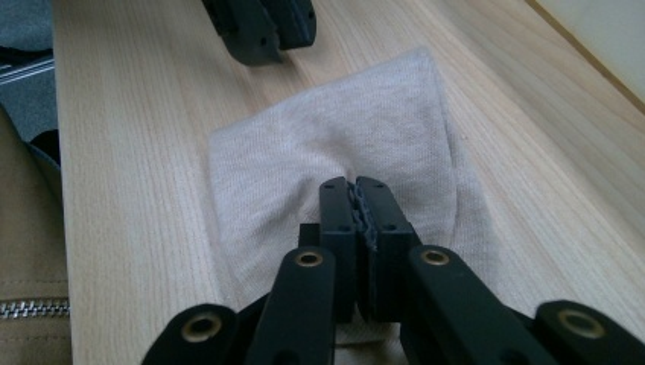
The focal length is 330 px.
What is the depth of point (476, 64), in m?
0.153
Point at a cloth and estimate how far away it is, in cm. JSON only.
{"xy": [339, 119], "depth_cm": 10.3}
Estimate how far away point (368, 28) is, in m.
0.168
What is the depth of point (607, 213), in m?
0.118
